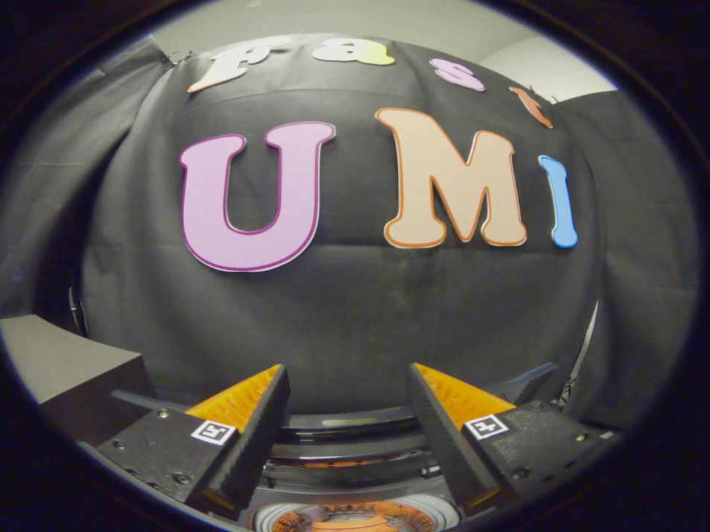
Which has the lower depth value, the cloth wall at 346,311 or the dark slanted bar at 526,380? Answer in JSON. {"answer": "cloth wall"}
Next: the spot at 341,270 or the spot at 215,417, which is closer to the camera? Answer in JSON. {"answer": "spot at 215,417"}
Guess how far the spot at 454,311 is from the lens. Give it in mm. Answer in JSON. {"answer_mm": 398}
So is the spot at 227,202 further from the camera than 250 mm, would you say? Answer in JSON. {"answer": true}
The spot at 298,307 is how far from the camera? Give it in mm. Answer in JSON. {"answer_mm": 370}
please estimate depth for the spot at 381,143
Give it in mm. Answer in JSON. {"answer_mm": 375}
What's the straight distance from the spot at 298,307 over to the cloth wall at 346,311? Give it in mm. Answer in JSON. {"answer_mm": 77}
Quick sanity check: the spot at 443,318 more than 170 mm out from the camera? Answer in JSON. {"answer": true}
